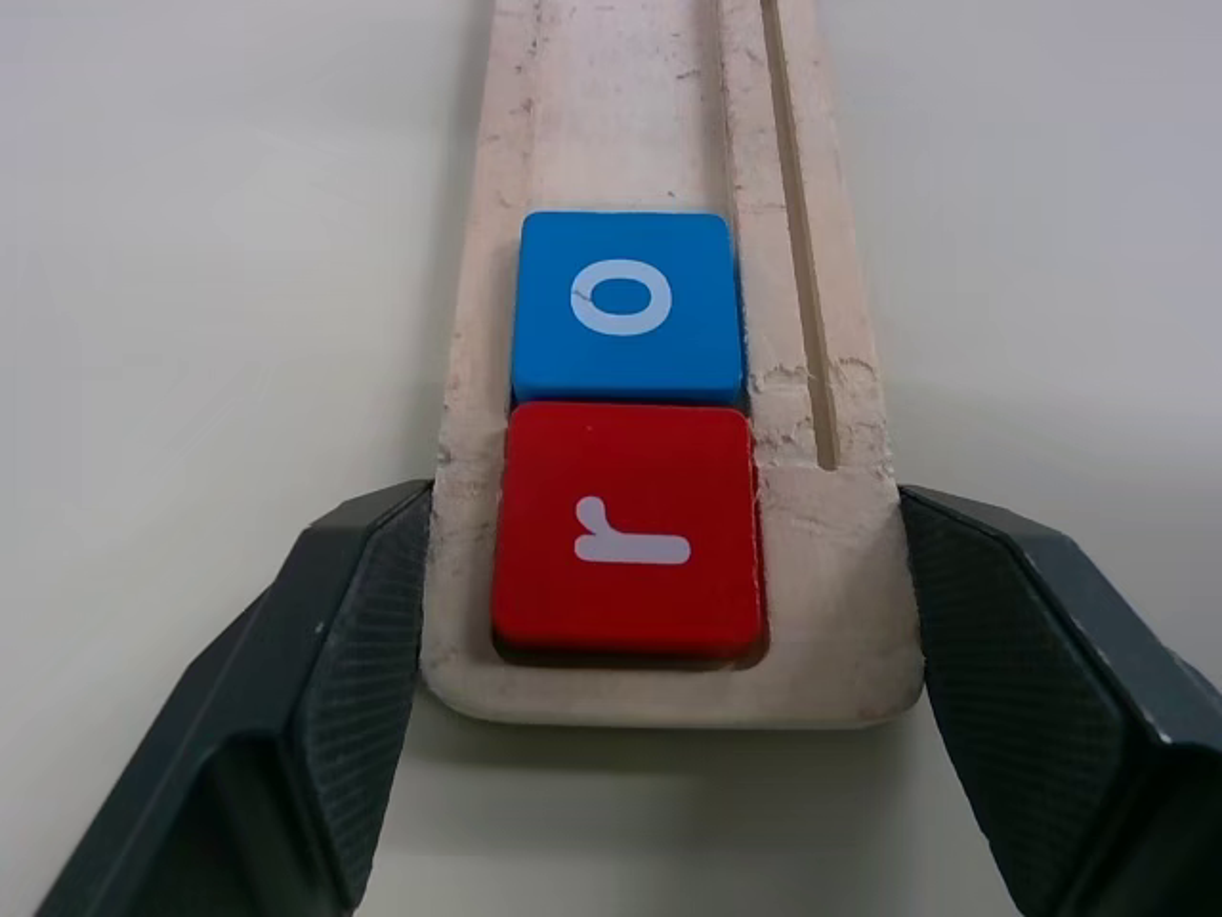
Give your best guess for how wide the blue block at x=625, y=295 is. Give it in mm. Looks like 30 mm.
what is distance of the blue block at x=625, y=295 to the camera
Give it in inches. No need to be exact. About 4 in from the camera.
